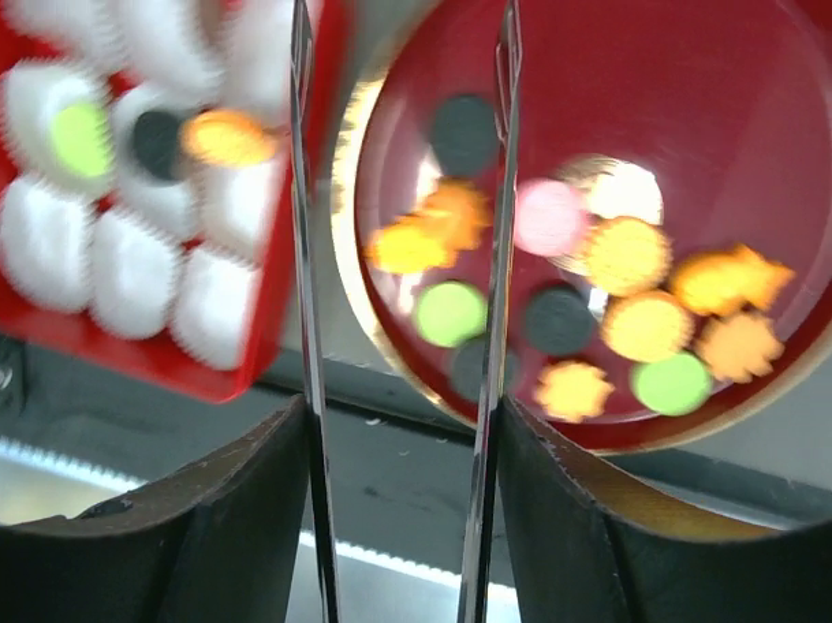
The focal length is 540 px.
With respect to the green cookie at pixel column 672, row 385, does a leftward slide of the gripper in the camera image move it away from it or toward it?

Away from it.

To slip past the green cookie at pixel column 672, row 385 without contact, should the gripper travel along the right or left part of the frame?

Left.

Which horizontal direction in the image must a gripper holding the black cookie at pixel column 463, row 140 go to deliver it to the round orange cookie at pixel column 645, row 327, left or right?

Right.

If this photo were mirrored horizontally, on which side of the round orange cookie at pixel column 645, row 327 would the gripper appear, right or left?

Right.

